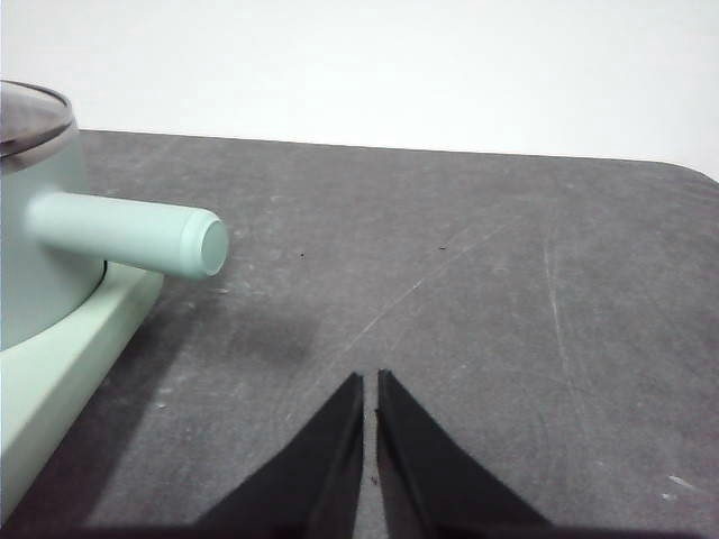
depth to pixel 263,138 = 0.713 metres
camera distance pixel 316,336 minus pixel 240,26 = -0.294 metres
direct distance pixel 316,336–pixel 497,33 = 0.488 metres
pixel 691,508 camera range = 0.247 metres
